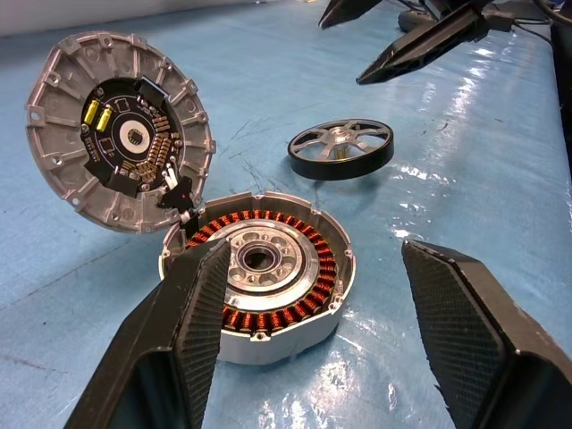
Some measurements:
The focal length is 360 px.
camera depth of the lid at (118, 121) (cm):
16.1
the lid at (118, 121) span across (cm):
8.8
